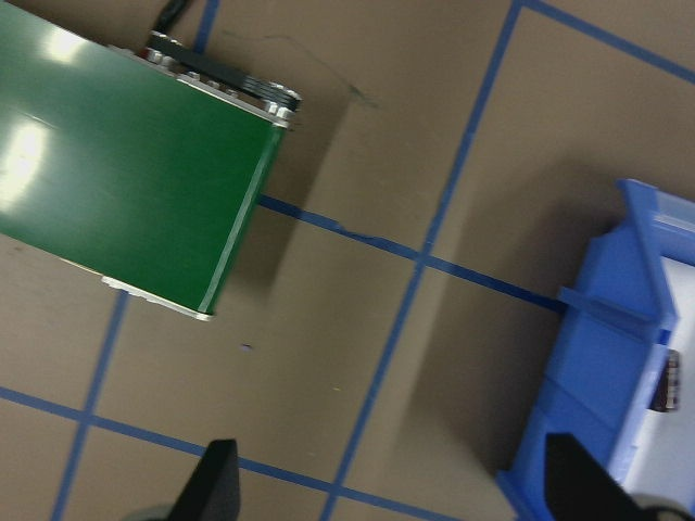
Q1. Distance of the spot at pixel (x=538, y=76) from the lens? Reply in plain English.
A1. The spot at pixel (x=538, y=76) sits about 43.9 centimetres away.

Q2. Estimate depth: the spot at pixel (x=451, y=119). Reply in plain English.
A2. That's 43.8 centimetres.

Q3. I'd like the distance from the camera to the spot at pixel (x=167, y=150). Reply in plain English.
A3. Roughly 35.9 centimetres.

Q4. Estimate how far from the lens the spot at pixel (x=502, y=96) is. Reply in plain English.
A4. That's 43.8 centimetres.

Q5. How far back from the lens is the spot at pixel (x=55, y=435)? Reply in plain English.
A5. I'd estimate 45.1 centimetres.

